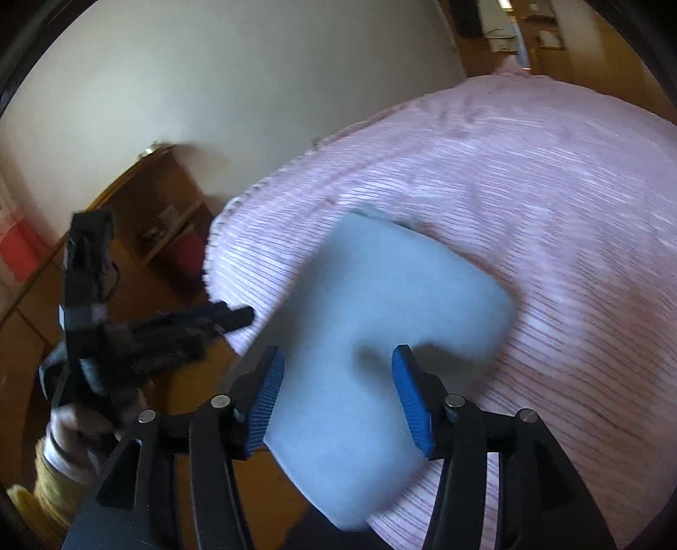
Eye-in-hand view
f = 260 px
(1) Locate the grey-blue folded pants and estimate the distance from the camera (mm).
Solution: (x=381, y=339), 153 millimetres
(2) Tell me how much more distant the surface at (x=115, y=306) is than the surface at (x=477, y=172). Tell me briefly.
Solution: Approximately 511 millimetres.
